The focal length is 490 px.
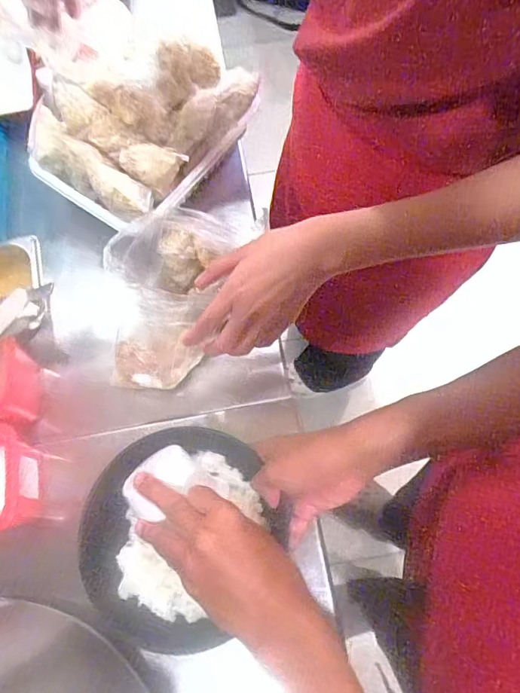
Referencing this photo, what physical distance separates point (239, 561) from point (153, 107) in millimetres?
502

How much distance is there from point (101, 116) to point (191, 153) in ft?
0.36

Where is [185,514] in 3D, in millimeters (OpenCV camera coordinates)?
(-57, 127, 369)

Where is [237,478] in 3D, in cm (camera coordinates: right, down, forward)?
(-2.2, 12.8, 46.9)

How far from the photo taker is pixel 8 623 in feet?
1.32

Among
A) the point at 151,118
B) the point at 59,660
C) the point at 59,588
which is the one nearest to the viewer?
the point at 59,660

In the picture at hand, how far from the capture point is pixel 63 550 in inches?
20.63

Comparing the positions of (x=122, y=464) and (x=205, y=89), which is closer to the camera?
(x=122, y=464)

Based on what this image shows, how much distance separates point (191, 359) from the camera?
53.2cm

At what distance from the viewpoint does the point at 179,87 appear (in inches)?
21.91

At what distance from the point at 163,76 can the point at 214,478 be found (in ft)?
1.45

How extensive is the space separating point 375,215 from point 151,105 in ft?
1.10

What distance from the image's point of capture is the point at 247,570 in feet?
1.11

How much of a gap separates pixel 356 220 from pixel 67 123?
0.38 m

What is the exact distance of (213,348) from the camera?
439mm

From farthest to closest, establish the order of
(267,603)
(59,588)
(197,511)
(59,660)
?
(59,588)
(59,660)
(197,511)
(267,603)

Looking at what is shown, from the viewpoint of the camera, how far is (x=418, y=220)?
37.7cm

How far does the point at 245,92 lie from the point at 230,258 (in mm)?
269

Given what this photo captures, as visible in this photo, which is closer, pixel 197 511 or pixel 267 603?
pixel 267 603

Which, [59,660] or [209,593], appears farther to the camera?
[59,660]

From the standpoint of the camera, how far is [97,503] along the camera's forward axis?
0.45 meters

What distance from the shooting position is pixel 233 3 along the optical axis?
1.78 meters

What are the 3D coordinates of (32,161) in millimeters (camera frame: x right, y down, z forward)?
(-270, -220, 577)
